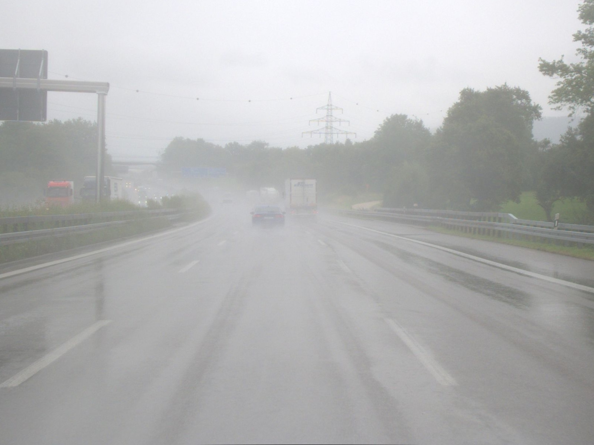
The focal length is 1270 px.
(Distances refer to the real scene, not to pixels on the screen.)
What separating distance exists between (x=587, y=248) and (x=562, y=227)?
3810 millimetres

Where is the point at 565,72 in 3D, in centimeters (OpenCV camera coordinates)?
(1522, -845, 7217)

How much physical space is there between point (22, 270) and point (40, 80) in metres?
40.0

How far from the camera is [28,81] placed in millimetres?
66149

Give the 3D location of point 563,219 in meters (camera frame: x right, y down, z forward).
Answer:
(8.93, -0.10, 42.58)

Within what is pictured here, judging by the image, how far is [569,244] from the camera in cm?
4218

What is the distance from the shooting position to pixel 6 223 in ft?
111

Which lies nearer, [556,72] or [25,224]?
[25,224]

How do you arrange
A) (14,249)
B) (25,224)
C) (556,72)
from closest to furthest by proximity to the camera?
1. (14,249)
2. (25,224)
3. (556,72)

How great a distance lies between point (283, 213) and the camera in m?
66.9

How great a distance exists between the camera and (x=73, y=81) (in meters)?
66.4

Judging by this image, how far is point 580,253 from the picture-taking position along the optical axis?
125 feet

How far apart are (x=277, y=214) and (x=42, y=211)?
28608 millimetres

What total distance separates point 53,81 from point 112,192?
257 inches

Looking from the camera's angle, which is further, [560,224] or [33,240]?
[560,224]

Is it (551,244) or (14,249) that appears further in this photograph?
(551,244)

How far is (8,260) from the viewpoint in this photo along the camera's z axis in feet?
103

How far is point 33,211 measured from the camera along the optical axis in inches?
1513

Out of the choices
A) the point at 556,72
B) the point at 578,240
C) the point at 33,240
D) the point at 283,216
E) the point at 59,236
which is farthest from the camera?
the point at 556,72

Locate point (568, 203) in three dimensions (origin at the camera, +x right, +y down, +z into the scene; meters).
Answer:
(9.10, -0.65, 42.56)

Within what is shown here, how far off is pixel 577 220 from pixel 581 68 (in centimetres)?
3096

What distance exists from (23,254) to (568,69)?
46.4 metres

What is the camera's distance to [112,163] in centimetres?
6633
